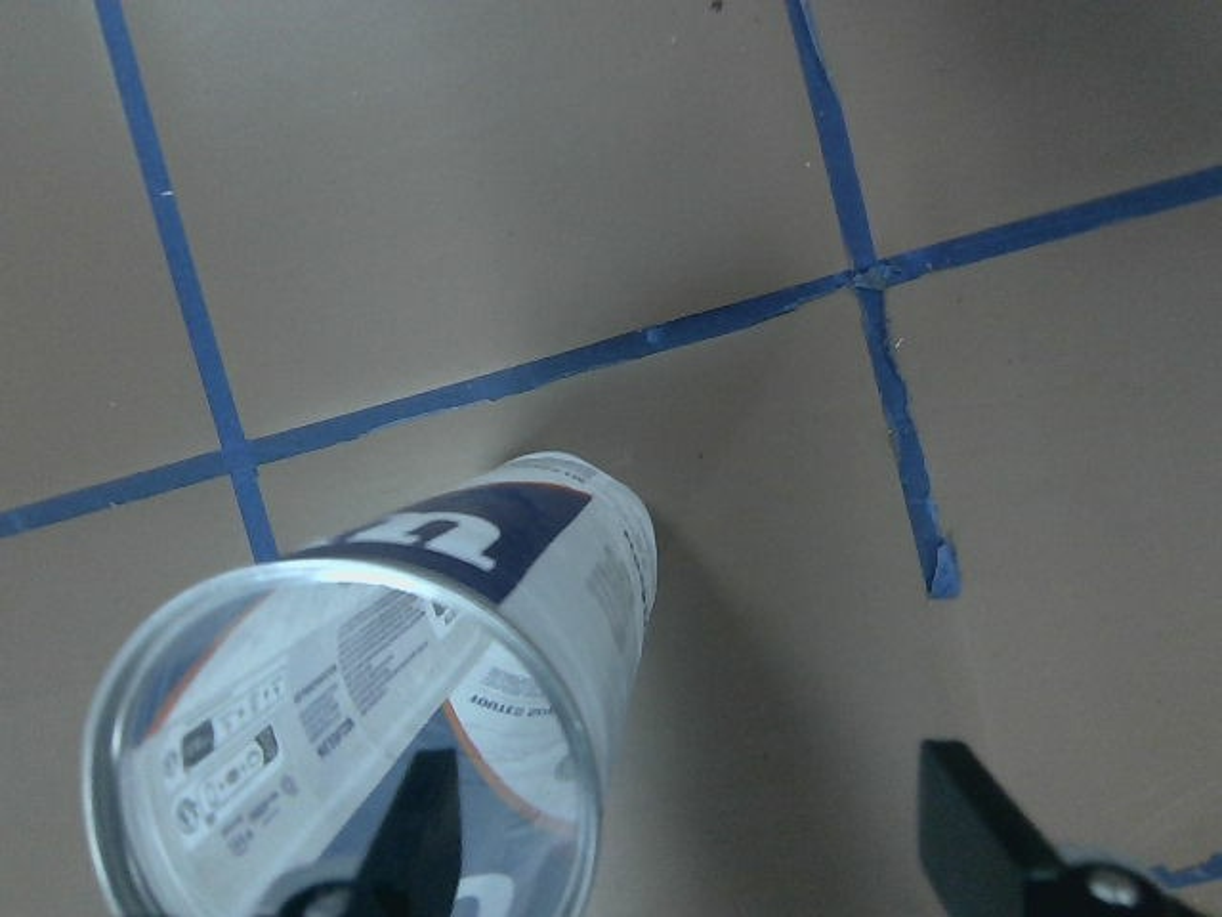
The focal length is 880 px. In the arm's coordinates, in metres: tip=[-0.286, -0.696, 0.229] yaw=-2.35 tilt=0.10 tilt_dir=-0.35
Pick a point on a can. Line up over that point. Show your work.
Can: pixel (264, 772)
Spot straight below the gripper: (667, 591)
Gap right in the picture ≈ -0.091 m
Gap up in the picture ≈ -0.010 m
Picture right, in the arm's axes = (cos(yaw), sin(yaw)) = (cos(-2.35), sin(-2.35)) = (-0.703, -0.711)
Picture up, in the arm's axes = (-sin(yaw), cos(yaw)) = (0.711, -0.703)
Move = gap right × picture right + gap up × picture up = -0.091 × (-0.703, -0.711) + (-0.010) × (0.711, -0.703) = (0.057, 0.072) m
Target = tip + move = (-0.286, -0.696) + (0.057, 0.072) = (-0.229, -0.624) m
Distance to move = √(0.057² + 0.072²) = 0.092 m
Already lined up (within 0.02 m)? 0.092 ≥ 0.02, so no
